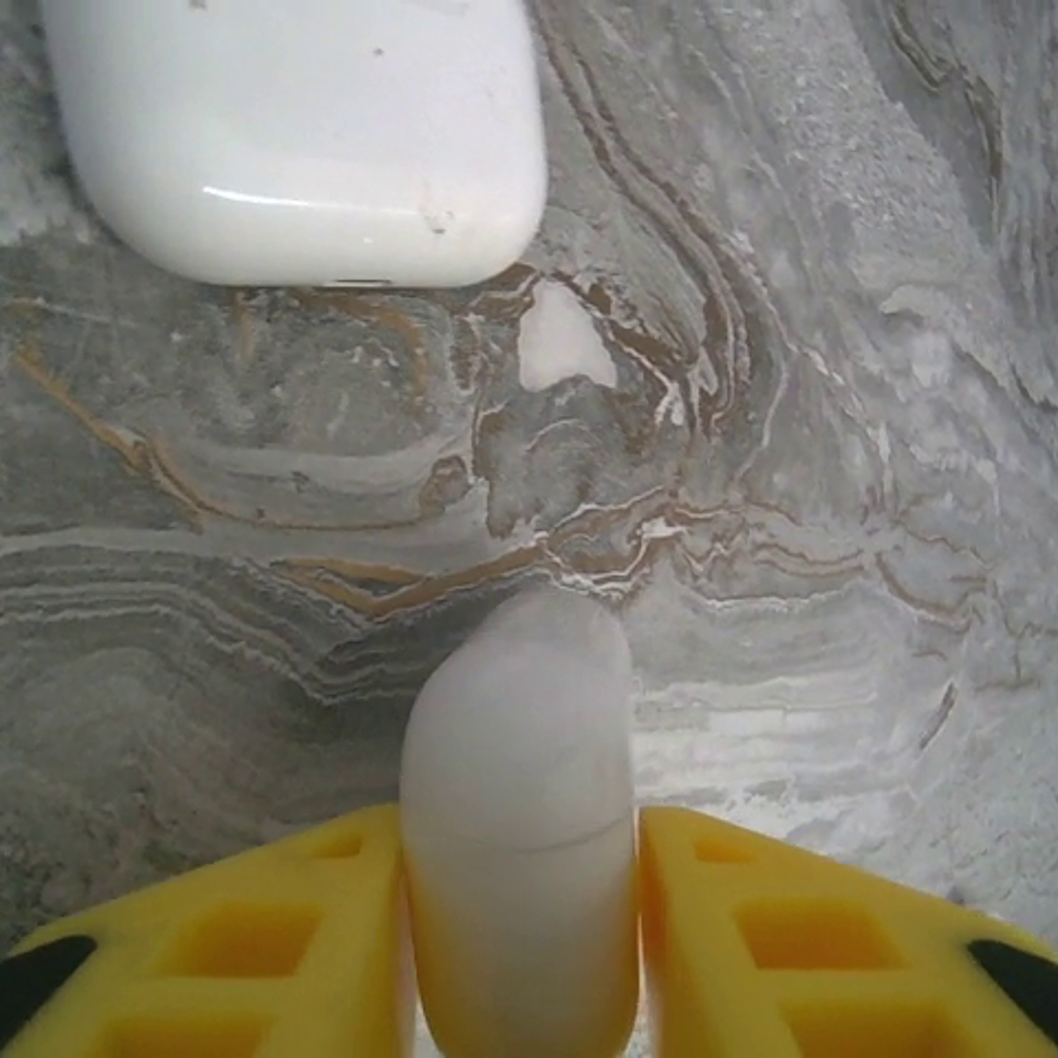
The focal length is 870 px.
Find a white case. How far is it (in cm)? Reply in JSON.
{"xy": [307, 137], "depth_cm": 8.9}
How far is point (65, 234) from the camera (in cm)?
9.2
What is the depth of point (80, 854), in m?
0.09
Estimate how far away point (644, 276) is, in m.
0.15
